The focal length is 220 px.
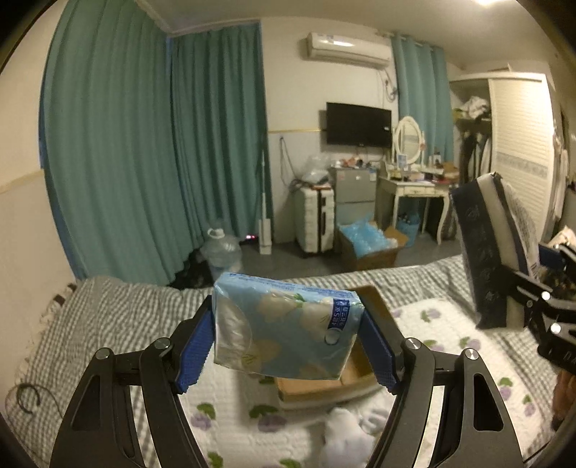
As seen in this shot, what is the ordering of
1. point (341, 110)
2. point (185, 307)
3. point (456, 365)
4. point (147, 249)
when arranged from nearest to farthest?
point (456, 365) < point (185, 307) < point (147, 249) < point (341, 110)

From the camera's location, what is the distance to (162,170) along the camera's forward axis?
5.306 feet

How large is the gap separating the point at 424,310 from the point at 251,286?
568 mm

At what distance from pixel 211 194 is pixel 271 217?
0.667 m

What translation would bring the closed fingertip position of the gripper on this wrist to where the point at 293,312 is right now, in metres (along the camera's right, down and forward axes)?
(0.004, -0.003, -0.032)

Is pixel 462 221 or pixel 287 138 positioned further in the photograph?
pixel 287 138

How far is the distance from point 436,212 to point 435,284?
2.063 m

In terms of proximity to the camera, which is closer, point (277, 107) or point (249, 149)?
point (277, 107)

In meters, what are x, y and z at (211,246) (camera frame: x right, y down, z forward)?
(-0.572, 0.033, 1.645)

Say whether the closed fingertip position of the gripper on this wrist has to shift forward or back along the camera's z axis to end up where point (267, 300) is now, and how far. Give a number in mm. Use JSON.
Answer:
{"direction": "back", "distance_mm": 32}

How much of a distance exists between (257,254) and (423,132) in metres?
2.307

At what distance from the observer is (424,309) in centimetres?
49.0

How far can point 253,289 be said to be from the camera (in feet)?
0.328

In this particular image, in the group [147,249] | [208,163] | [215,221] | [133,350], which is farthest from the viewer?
[215,221]

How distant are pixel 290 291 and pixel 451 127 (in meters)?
3.141

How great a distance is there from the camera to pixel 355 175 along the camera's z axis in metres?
1.821

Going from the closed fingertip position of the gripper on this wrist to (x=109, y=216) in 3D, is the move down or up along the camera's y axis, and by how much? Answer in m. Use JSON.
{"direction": "up", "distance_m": 0.177}

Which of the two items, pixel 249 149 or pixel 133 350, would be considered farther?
pixel 249 149

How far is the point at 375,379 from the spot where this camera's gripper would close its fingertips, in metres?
0.266

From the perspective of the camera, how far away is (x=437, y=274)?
0.626m

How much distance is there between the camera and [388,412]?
284mm

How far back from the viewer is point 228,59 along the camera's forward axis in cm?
158.2

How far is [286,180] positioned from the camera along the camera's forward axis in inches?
84.92

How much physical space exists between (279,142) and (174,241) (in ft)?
4.440

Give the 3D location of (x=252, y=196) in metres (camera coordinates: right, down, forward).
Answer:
(-0.339, -0.473, 2.236)

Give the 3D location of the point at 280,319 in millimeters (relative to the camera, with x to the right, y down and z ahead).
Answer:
(-3, 36, 99)

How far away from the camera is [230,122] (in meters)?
1.885
